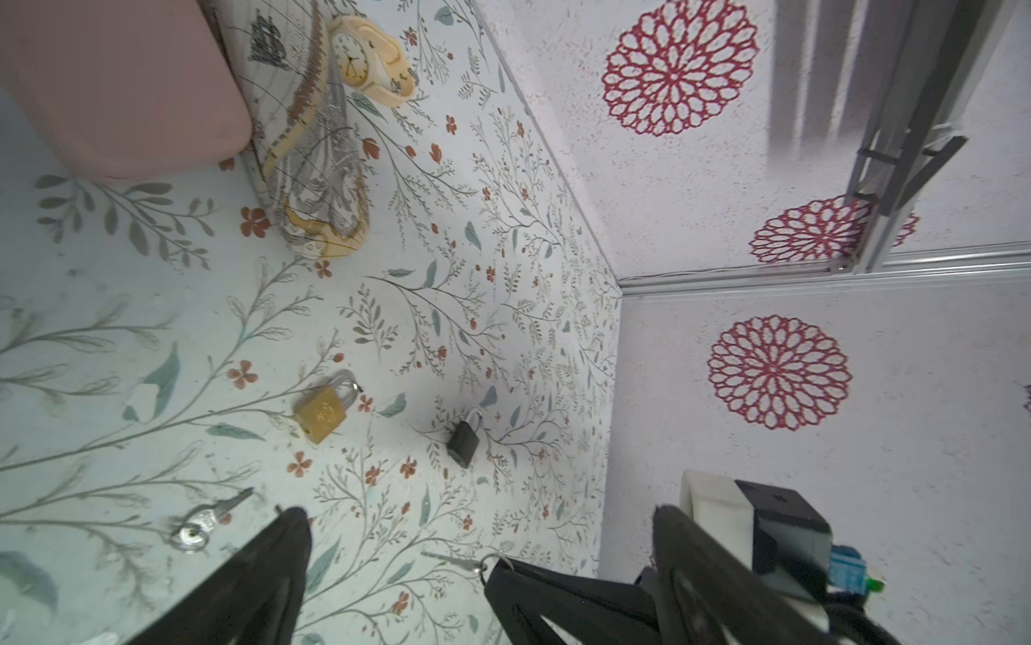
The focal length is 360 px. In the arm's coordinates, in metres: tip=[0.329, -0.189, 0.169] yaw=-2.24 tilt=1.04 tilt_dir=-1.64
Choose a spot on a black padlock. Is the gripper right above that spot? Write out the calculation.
Black padlock: pixel (463, 442)
Going straight down, the gripper lands at: (220, 433)
Error right in the image ~ 0.187 m
Error up in the image ~ -0.043 m
Image right, in the arm's axes = (cos(yaw), sin(yaw)) = (cos(-2.24), sin(-2.24)) = (-0.620, -0.784)
Image up, in the arm's axes = (-sin(yaw), cos(yaw)) = (0.784, -0.620)
Move = error right * image right + error up * image up = 0.187 * (-0.620, -0.784) + (-0.043) * (0.784, -0.620) = (-0.150, -0.120) m
Goal = tip + move = (0.329, -0.189) + (-0.150, -0.120) = (0.179, -0.309) m
Length of the move = sqrt((-0.150)**2 + (-0.120)**2) = 0.192 m
Lined up (within 0.02 m)? 0.192 >= 0.02, so no
